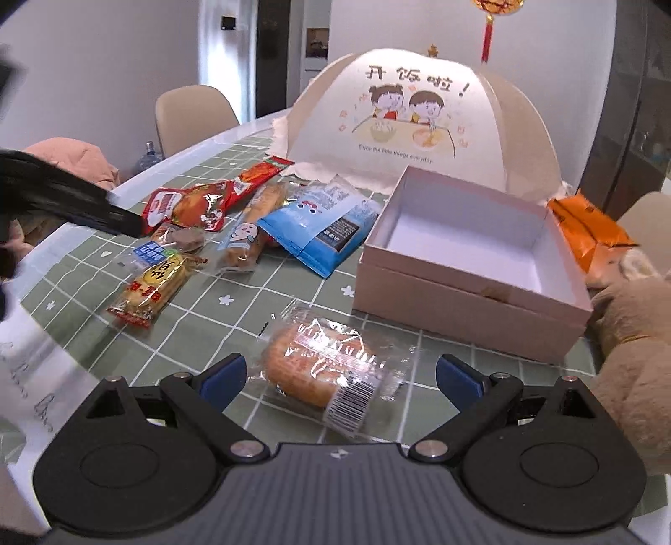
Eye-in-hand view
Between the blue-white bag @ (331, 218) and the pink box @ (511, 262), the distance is 0.225 metres.
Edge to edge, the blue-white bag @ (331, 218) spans 0.086 metres.
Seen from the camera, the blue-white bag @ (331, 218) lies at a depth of 0.335 metres.
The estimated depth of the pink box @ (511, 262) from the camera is 0.346 metres.
